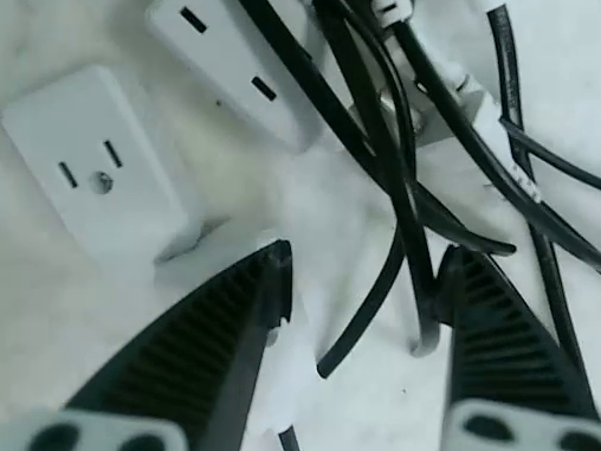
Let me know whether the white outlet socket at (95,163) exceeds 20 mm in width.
yes
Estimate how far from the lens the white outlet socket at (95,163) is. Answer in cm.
about 12.7 cm
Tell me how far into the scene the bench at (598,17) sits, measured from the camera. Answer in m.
about 0.145 m
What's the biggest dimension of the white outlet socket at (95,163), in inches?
about 2.0 in
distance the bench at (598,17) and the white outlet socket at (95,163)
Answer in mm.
about 136 mm
